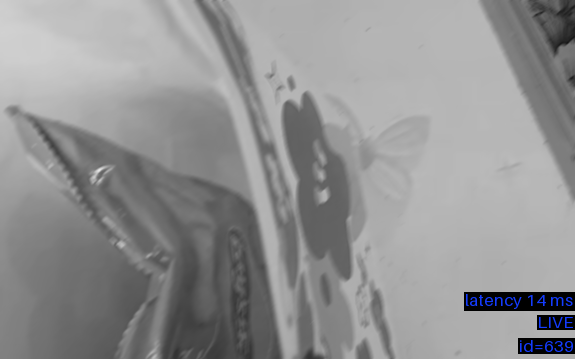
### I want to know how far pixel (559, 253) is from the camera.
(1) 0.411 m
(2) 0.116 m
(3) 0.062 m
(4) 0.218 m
(1) 0.411 m

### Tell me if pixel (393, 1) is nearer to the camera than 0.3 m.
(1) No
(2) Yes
(1) No

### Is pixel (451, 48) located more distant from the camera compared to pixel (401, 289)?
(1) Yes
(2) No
(1) Yes

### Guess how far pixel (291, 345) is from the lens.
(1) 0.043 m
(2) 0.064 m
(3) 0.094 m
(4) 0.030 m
(3) 0.094 m

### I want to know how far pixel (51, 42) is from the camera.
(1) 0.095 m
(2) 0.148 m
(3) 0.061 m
(2) 0.148 m

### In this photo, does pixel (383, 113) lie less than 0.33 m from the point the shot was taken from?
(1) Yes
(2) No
(2) No

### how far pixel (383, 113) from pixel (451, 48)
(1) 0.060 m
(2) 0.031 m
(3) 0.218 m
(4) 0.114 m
(4) 0.114 m

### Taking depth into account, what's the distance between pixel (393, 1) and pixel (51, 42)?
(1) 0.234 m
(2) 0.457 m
(2) 0.457 m

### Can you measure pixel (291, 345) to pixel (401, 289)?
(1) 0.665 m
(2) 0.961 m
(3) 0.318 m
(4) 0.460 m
(3) 0.318 m

